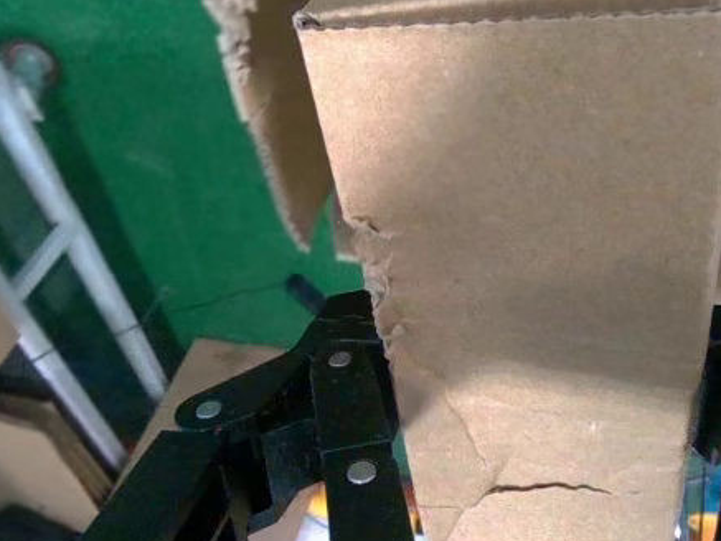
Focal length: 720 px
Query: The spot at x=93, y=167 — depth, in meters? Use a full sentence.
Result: The spot at x=93, y=167 appears at a camera distance of 1.688 meters.
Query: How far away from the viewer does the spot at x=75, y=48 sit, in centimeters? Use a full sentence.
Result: The distance from the camera to the spot at x=75, y=48 is 145.6 centimeters.
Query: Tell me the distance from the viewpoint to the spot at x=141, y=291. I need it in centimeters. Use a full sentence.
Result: From the lens, the spot at x=141, y=291 is about 198.6 centimeters away.
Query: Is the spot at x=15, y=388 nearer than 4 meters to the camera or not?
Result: yes
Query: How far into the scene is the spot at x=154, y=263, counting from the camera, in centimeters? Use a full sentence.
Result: Along the camera's viewing axis, the spot at x=154, y=263 is 187.9 centimeters out.
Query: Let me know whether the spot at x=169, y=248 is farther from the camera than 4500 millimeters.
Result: no
